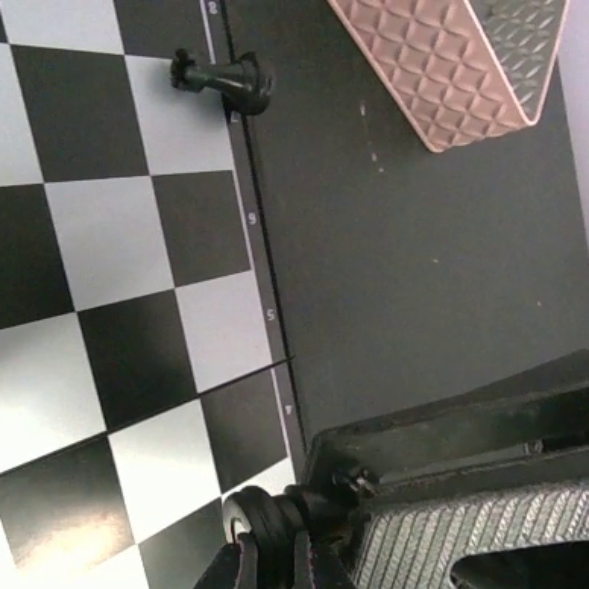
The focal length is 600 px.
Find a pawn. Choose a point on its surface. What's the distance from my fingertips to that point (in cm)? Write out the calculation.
Where the fingertips would meet: pixel (276, 573), depth ~ 9.6 cm
Pawn: pixel (242, 82), depth ~ 17.2 cm
Ahead = object depth - fingertip depth = 17.2 - 9.6 = 7.6 cm
Right of the fingertips ~ -1.0 cm
Down from the fingertips ~ -11.6 cm
Distance = sqrt(ahead**2 + right**2 + down**2) = sqrt(7.6**2 + (-1.0)**2 + (-11.6)**2) = 13.9 cm
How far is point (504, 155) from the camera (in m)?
0.36
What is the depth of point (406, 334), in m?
0.28
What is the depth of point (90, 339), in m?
0.15
